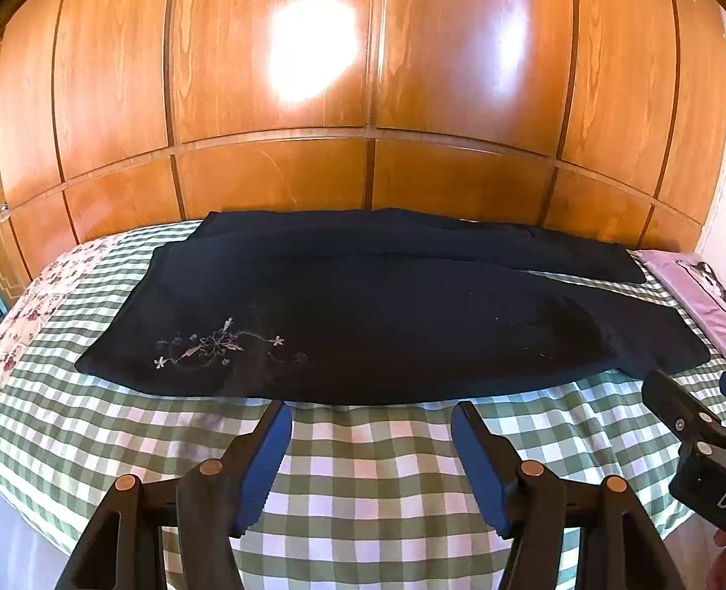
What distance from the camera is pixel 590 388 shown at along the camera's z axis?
0.233 meters

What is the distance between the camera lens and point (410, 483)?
0.172 metres

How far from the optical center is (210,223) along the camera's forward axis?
507 mm

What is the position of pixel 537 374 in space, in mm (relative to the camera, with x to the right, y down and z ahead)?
(149, 66, 233)

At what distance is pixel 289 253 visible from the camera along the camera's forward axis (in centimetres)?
38.3

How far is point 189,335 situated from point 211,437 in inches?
4.97

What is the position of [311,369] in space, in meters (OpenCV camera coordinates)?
(-0.043, 0.061, 0.253)

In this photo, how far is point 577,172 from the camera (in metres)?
0.544

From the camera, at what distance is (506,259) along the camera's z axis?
39.6 cm

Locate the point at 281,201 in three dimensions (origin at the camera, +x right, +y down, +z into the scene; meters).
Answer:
(-0.162, -0.186, 0.591)

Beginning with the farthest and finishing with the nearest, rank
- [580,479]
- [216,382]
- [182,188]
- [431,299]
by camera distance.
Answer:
[182,188], [431,299], [216,382], [580,479]

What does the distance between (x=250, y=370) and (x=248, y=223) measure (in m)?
0.324

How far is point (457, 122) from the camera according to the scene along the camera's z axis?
50.2 centimetres

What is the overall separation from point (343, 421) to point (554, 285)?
1.037ft

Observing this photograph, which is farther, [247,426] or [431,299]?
[431,299]

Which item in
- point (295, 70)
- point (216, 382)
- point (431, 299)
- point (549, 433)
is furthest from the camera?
point (295, 70)

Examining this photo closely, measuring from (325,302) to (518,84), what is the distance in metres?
0.544

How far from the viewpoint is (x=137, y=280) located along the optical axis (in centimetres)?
38.6

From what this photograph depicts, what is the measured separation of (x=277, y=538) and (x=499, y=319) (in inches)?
11.05

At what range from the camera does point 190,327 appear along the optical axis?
0.293 metres

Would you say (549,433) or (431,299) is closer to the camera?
(549,433)

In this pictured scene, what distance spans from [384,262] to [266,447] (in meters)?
0.309

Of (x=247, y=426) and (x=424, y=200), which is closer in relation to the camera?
(x=247, y=426)
